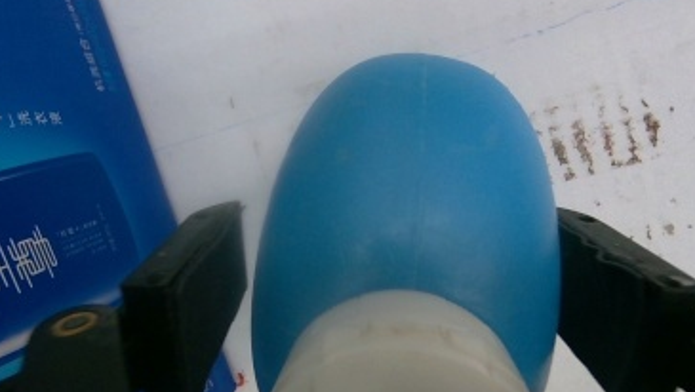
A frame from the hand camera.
The spot at pixel x=355, y=179 nearer to the lens than the spot at pixel x=549, y=111?
yes
The spot at pixel x=6, y=69 to the spot at pixel x=355, y=179, how far? Round it.
16 cm
Is the spot at pixel x=132, y=18 nearer than 10 cm to the camera or not?
no
Is the spot at pixel x=635, y=88 out past 35 cm from the camera?
no
The spot at pixel x=6, y=69 or the spot at pixel x=153, y=366: which one is nearer the camera?
the spot at pixel x=153, y=366
